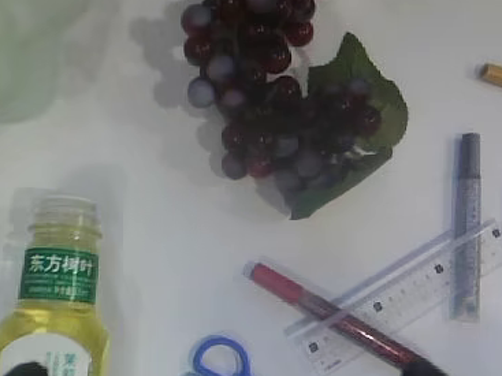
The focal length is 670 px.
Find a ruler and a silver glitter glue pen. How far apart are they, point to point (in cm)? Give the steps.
Ruler: at (416, 283), depth: about 43.5 cm
Silver glitter glue pen: at (467, 198), depth: about 45.5 cm
Difference across the image: about 6.8 cm
Depth difference = 45.5 - 43.5 = 2.0 cm
Straight-line distance = sqrt(difference across the image^2 + depth difference^2) = sqrt(6.8^2 + 2.0^2) = 7.1 cm
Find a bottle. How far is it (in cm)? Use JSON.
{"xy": [54, 328], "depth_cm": 34.0}
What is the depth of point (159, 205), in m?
0.425
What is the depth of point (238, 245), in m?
0.429
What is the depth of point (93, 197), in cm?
41.9
